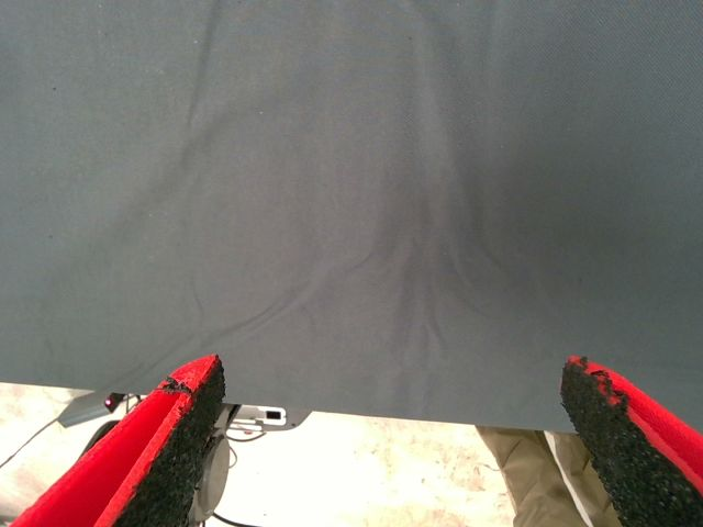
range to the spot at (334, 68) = 229 millimeters
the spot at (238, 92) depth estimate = 235 millimeters
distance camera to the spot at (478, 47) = 222 millimeters
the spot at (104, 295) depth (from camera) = 293 millimeters
